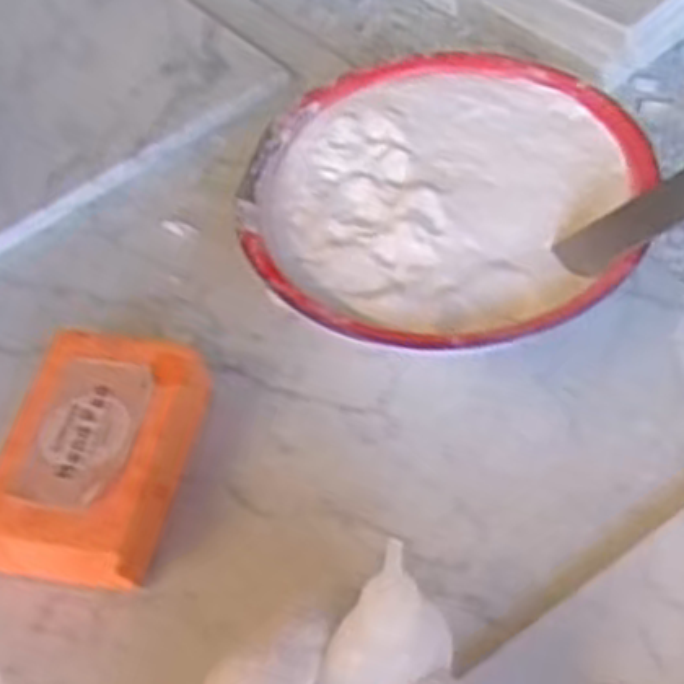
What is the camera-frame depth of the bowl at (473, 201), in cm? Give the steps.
Opposite edges: (243, 179), (660, 179)
True span across the view ≈ 17.6 cm
Span in the image = 660 − 243 = 417 px
Focal length ≈ 1220 px
Depth = focal length × true span / span in the image = 1220 × 17.6 / 417 = 51.5 cm
